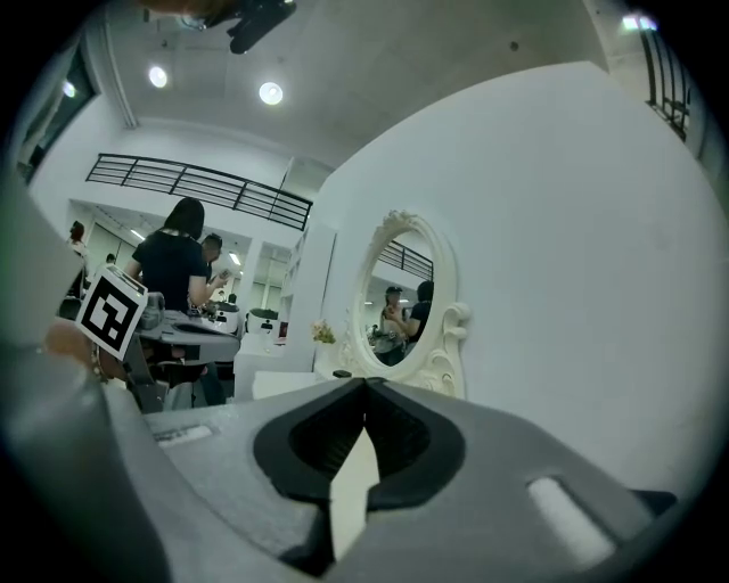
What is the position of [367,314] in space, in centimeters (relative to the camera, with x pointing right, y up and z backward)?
(0.5, -11.5, -83.4)

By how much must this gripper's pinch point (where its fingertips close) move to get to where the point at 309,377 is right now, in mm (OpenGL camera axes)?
(-299, -409, -734)

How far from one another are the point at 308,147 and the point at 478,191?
5.006 m

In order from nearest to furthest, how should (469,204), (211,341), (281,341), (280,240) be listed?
(211,341), (469,204), (281,341), (280,240)

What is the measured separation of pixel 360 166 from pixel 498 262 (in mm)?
1638

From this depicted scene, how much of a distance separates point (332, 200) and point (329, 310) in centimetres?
149.0

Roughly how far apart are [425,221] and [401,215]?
13.3cm

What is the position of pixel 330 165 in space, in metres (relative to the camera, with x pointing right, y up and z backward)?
(-0.945, 3.355, -3.945)

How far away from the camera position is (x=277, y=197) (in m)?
3.296

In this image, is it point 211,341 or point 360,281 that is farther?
point 360,281

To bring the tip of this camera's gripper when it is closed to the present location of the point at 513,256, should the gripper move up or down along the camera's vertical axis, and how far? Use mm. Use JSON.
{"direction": "up", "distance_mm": 139}

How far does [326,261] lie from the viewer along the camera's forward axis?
141.8 cm

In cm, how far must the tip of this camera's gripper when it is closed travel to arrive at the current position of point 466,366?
42.0

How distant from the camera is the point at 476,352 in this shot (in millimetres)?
382

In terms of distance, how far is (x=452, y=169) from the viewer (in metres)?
0.551

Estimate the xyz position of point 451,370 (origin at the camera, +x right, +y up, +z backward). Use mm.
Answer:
(217, -203, -390)

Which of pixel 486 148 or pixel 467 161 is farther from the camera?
pixel 467 161

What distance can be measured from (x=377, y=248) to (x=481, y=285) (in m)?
0.531

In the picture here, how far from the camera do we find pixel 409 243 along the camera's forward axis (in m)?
0.689

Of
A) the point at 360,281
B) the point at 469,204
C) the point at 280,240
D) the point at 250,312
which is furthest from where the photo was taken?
the point at 280,240

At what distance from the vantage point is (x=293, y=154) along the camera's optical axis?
11.657ft

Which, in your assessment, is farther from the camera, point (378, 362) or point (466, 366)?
point (378, 362)

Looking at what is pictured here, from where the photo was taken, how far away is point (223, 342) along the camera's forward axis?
0.174 metres

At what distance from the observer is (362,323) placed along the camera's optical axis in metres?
0.824

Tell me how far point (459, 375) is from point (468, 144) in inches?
32.33

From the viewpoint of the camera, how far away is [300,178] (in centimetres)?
392.3

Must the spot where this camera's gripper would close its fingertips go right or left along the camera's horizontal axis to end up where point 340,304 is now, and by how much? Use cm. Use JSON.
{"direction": "left", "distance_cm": 16.2}
